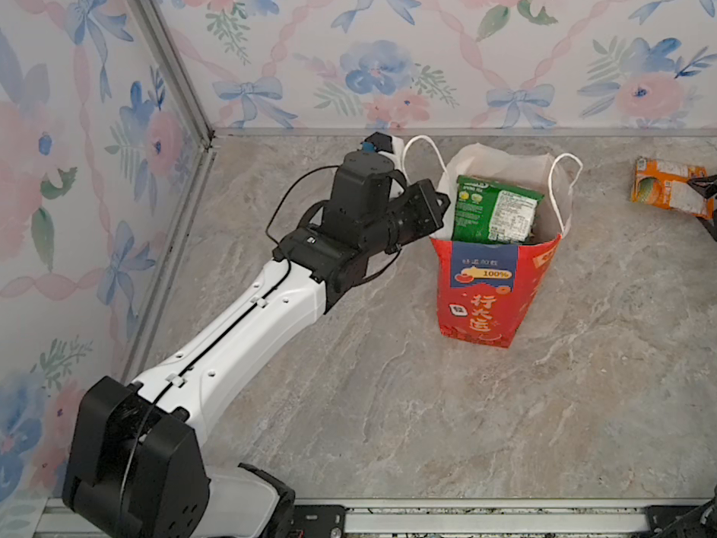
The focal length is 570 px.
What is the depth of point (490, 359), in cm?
91.4
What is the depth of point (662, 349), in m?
0.93
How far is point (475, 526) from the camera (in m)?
0.77
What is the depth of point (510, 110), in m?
1.24
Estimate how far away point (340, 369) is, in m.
0.90
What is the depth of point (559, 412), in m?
0.86
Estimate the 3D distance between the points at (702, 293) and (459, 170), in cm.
49.8
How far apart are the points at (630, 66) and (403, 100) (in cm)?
47.1
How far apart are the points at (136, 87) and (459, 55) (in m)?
0.60
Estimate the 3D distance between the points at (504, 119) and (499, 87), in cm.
9.2
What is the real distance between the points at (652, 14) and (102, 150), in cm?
98.4
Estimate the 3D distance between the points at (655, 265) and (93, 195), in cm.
94.8
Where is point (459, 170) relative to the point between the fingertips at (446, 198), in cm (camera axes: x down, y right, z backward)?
-4.2, 2.0, -5.2
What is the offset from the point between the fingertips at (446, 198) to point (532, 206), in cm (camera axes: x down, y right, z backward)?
1.2, 12.1, 1.0
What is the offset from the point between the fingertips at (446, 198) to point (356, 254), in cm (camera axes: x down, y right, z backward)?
5.7, -9.6, 20.8
